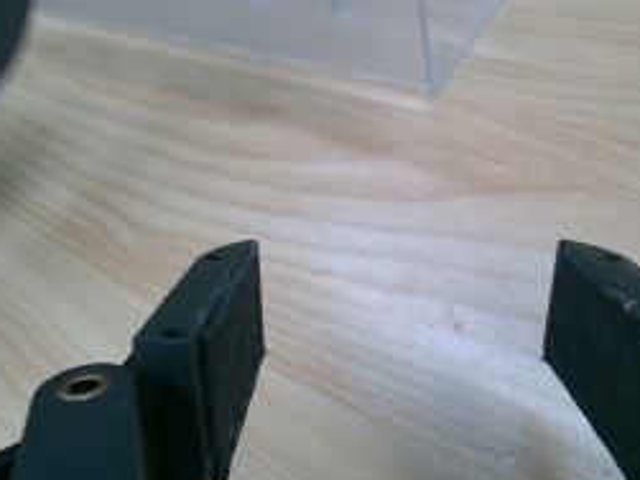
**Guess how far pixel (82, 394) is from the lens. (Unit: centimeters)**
6.8 cm

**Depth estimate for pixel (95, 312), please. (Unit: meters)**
0.177 m

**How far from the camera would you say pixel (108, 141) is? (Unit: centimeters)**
22.6 cm

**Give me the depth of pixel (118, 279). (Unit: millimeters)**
183 mm

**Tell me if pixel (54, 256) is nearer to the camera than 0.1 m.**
No

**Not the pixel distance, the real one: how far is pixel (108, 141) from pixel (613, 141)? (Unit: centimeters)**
18.3 cm

